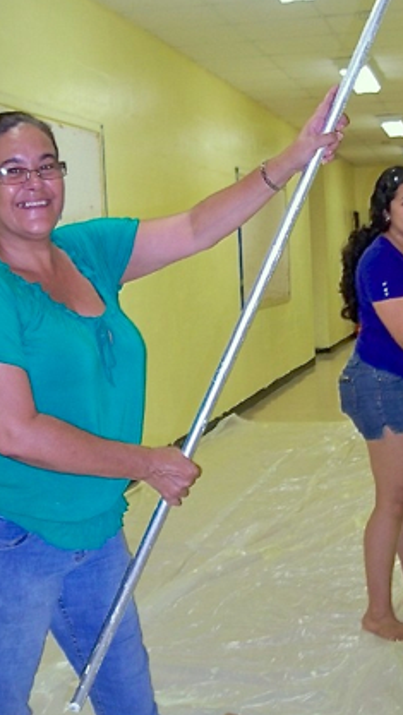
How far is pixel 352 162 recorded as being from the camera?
13.6 meters

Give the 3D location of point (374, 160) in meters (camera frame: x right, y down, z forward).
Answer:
(2.35, -2.67, 13.43)

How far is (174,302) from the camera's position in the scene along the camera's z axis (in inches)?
233

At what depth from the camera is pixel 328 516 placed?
408 centimetres

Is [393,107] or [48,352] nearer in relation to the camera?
[48,352]

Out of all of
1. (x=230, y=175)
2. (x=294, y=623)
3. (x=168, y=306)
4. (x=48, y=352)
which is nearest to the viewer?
(x=48, y=352)

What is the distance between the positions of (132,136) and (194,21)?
776 millimetres

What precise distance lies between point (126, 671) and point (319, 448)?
3.99m

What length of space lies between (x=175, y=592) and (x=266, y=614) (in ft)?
1.19

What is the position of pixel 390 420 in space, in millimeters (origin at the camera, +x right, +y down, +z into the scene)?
(508, 171, 2651)

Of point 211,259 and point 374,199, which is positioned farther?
point 211,259

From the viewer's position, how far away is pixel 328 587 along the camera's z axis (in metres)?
3.25

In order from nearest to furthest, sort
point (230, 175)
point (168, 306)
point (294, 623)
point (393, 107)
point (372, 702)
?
point (372, 702)
point (294, 623)
point (168, 306)
point (230, 175)
point (393, 107)

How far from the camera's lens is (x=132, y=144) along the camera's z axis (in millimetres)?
5349

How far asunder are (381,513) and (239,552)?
1.07 m

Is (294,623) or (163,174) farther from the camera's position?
(163,174)

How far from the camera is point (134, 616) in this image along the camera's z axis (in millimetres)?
1668

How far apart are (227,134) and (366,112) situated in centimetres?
238

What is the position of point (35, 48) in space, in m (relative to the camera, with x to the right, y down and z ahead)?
(-0.70, -1.30, 4.20)

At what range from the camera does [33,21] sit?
424 centimetres

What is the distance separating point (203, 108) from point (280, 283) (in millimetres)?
2507

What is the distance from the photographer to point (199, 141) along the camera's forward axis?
21.9 ft

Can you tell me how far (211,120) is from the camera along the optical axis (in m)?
7.01
